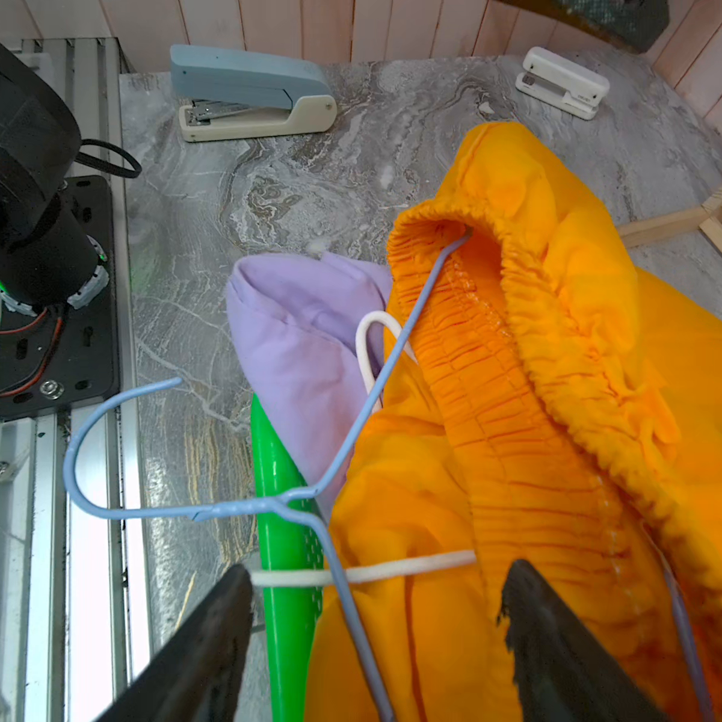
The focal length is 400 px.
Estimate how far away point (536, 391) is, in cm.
15.9
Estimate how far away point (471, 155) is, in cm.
20.4
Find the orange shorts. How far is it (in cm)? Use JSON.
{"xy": [609, 437], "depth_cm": 14.1}
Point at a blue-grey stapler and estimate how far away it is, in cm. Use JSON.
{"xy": [254, 94], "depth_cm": 37.7}
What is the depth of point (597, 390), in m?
0.151
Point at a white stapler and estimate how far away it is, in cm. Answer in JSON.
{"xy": [564, 82], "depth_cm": 48.7}
